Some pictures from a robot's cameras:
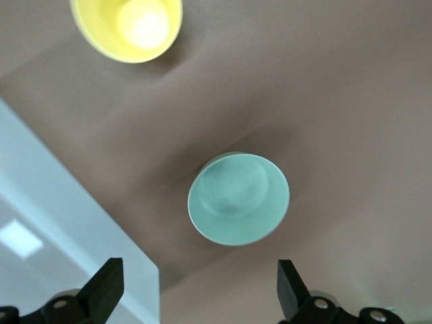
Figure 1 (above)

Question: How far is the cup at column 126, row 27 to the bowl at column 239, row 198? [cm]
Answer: about 22.6 cm

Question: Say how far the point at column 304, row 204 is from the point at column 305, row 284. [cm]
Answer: about 14.6 cm

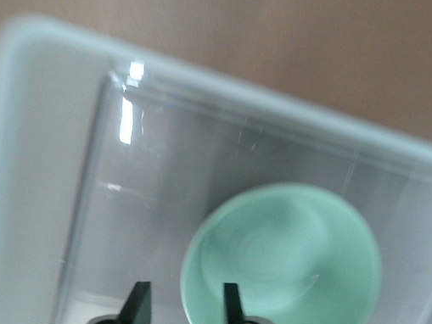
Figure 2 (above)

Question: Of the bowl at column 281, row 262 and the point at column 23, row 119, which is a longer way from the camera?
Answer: the bowl at column 281, row 262

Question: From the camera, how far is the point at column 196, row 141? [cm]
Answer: about 21.3 cm

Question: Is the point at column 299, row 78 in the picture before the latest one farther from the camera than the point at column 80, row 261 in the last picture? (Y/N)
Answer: Y

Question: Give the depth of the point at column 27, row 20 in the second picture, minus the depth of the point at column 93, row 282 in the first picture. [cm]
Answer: 6.9 cm

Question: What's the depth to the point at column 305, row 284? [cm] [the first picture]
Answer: about 41.0 cm

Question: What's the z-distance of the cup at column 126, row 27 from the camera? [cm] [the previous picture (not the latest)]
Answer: about 25.0 cm

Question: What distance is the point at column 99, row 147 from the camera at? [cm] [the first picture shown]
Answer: about 29.5 cm

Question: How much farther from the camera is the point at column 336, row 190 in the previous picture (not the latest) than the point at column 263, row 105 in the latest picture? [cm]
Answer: 14.1 cm

